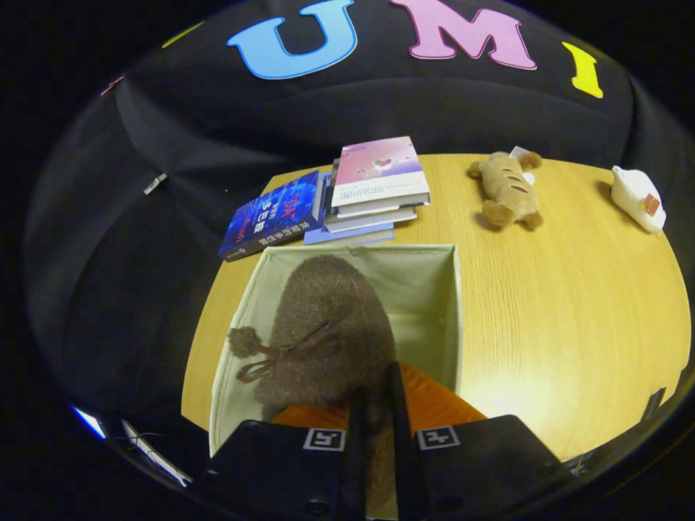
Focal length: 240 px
**Give the depth of the plush toy at [508, 188] relative to the camera. Report lengths in centimetres. Don't use digits.**
thirty-four centimetres

**Between the blue book at [275, 213] and the surface at [544, 330], what's closest to the camera?**
the surface at [544, 330]

**What distance separates the wooden table at [563, 328] from the camera? Report lengths in centimetres. Don't use digits.**
twenty-three centimetres

**What is the depth value of the surface at [268, 231]? Report lengths in centimetres. Don't use digits.**
forty-four centimetres

